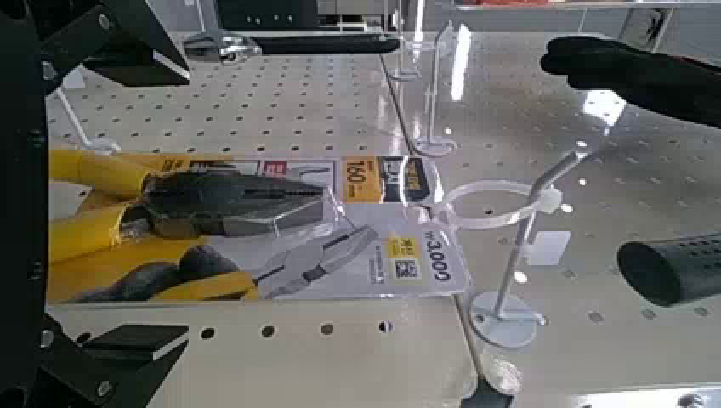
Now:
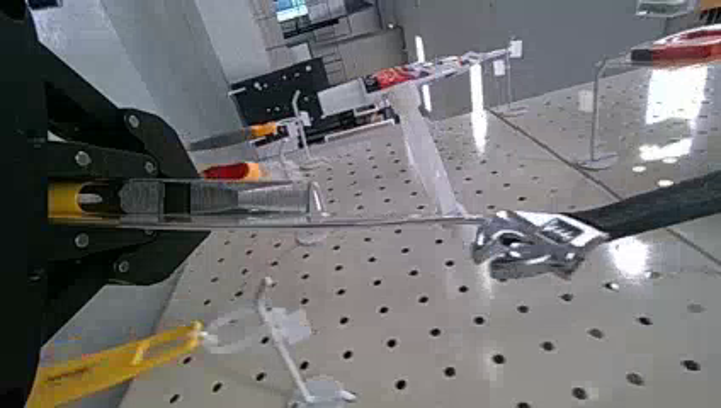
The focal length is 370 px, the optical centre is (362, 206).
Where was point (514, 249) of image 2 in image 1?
[202, 43]
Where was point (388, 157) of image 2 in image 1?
hidden
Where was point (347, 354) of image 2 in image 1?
[135, 134]
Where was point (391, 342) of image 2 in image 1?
[169, 134]
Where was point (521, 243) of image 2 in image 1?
[208, 41]
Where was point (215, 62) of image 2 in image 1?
out of view
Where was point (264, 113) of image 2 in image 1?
[243, 21]
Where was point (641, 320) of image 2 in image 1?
[329, 148]
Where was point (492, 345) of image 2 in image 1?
[228, 143]
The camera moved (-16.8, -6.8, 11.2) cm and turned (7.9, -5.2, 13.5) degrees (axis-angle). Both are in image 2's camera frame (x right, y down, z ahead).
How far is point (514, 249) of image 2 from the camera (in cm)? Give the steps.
In image 1: (202, 43)
Lens distortion: small
Corrected for the turn = (202, 43) rotated by (-7.9, 5.2, -13.5) degrees = (221, 139)
Disparity in x = 221 - 514 = -293 px
Pixels from centre = 221 - 362 = -141 px
Depth = (focal length × move right - pixels from centre × move ahead) / disparity = (370 × (-16.8) - (-141) × 11.2) / (-293) = (-6216 - (-1579.2)) / (-293) = -4636.8 / (-293) = 15.8 cm
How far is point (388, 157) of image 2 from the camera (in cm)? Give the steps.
In image 1: hidden, so can't triangulate
Depth ≈ 47.2 cm
